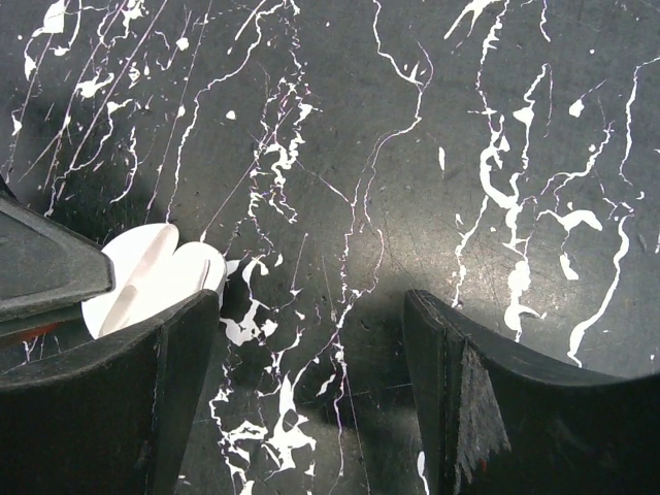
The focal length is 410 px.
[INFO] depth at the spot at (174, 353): 4in
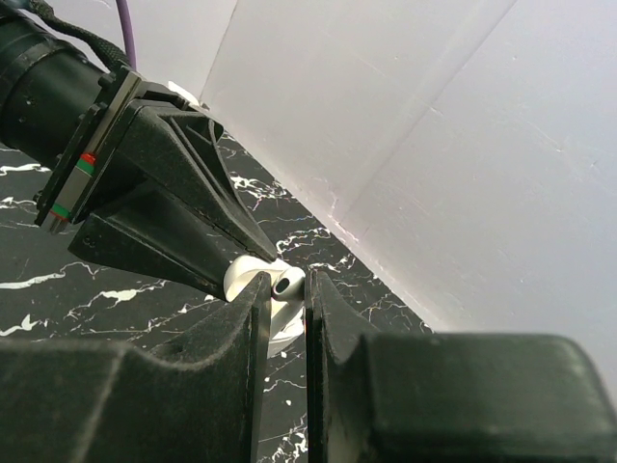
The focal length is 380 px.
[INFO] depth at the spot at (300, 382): 14in
